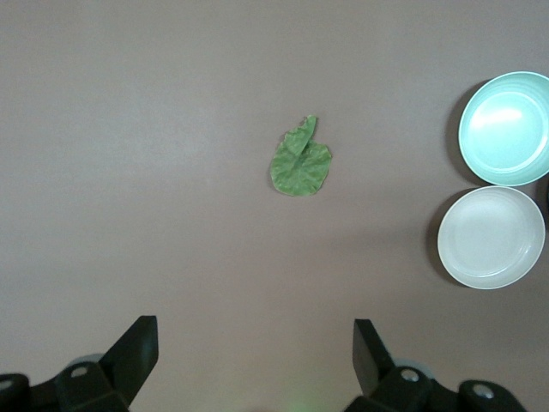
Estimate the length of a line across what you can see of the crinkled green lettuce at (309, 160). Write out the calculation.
Actual span ≈ 10.3 cm
Edge pixels: (279, 144), (328, 170)
Span in pixels = √((328 - 279)² + (170 - 144)²) = 55 px
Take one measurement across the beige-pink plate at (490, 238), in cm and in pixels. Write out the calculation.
Actual span ≈ 19.6 cm
Edge pixels: (491, 186), (491, 288)
Span in pixels = 288 - 186 = 102 px
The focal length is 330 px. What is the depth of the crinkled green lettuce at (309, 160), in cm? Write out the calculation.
Depth = focal length · actual span / span in pixels = 330 · 10.3 / 55 = 61.8 cm
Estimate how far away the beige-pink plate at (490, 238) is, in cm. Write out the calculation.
Depth = focal length · actual span / span in pixels = 330 · 19.6 / 102 = 63.4 cm
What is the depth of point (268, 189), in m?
0.628
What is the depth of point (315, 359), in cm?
67.8
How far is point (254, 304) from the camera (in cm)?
66.2
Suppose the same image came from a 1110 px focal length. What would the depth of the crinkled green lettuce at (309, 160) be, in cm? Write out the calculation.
Depth = focal length · actual span / span in pixels = 1110 · 10.3 / 55 = 207.9 cm
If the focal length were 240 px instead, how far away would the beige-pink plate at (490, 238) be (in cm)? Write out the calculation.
Depth = focal length · actual span / span in pixels = 240 · 19.6 / 102 = 46.1 cm
